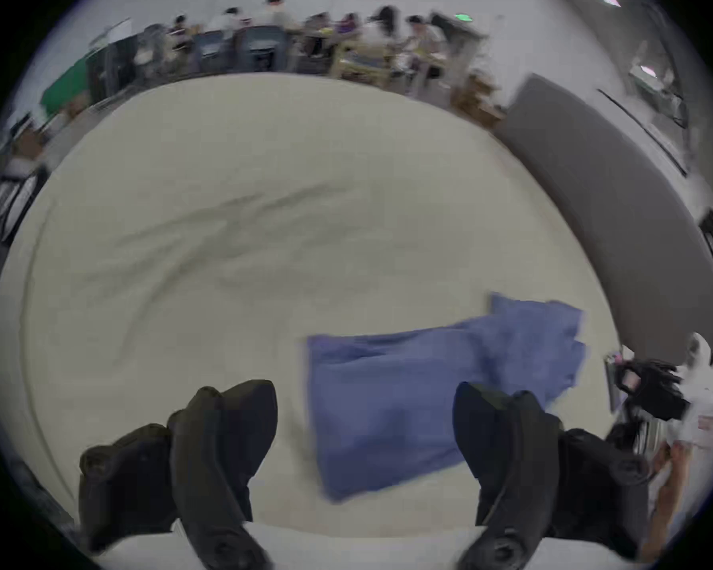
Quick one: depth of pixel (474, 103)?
The camera is 351.1 cm from pixel (474, 103).
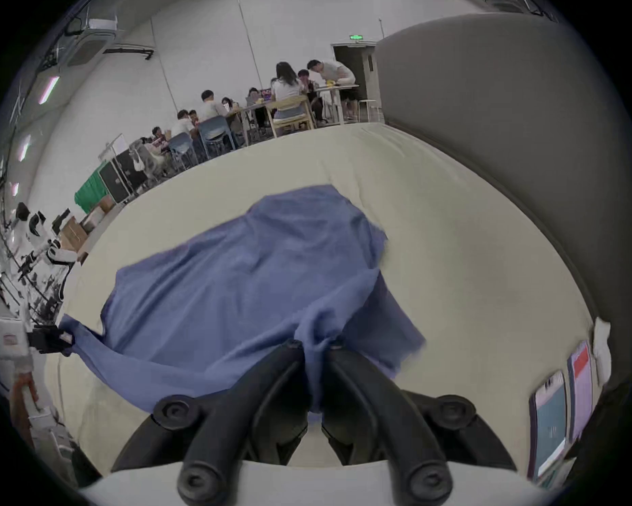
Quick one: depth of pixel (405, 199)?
The camera is 36.7 cm from pixel (405, 199).
